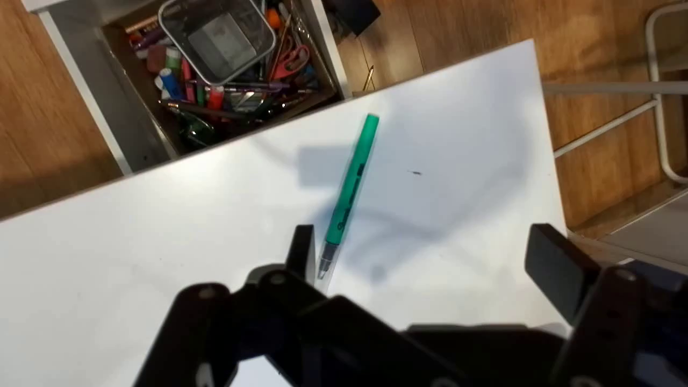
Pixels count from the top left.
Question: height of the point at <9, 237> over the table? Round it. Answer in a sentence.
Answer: Its height is 0 centimetres.

